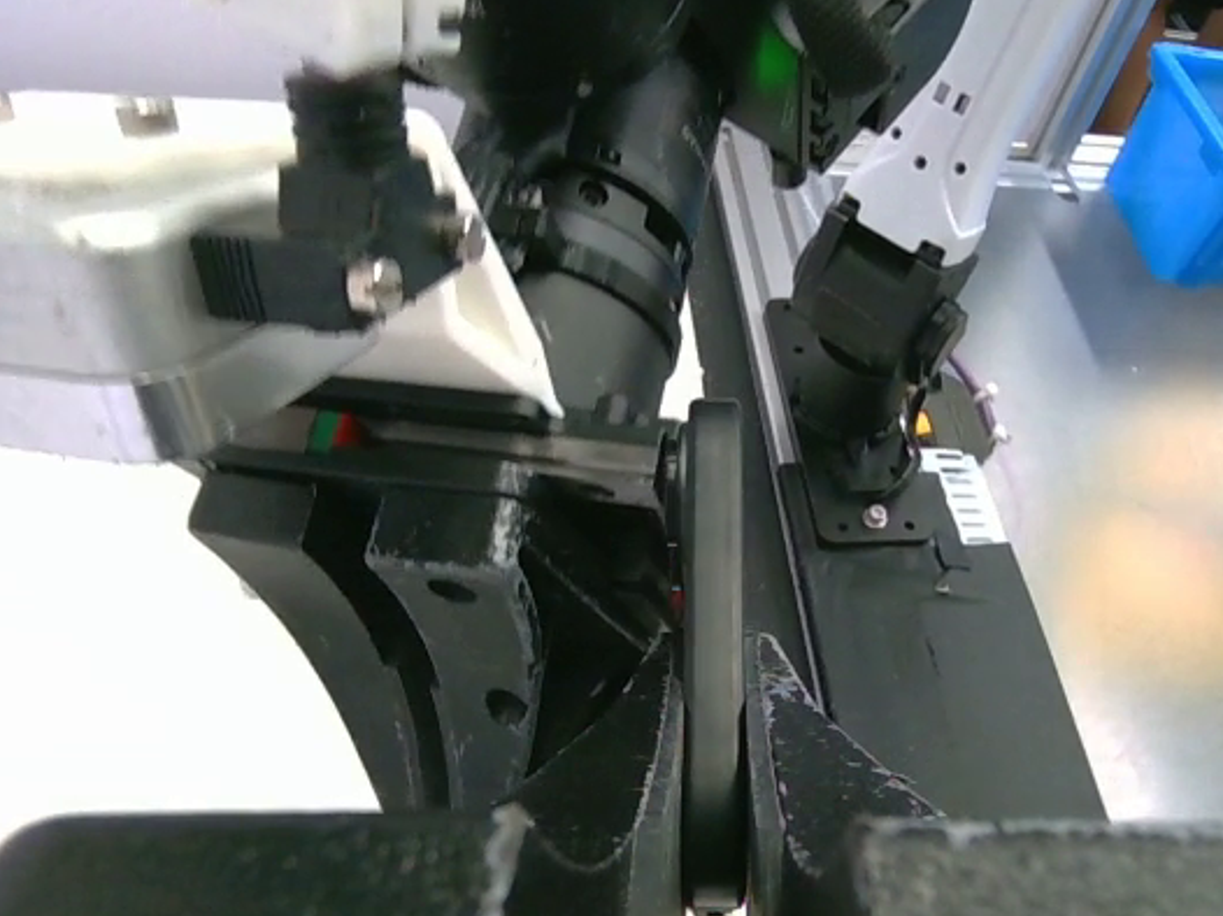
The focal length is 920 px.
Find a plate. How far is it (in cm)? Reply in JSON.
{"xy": [714, 535], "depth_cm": 12.1}
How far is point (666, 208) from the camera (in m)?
0.18
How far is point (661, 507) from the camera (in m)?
0.15
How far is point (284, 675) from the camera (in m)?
0.42
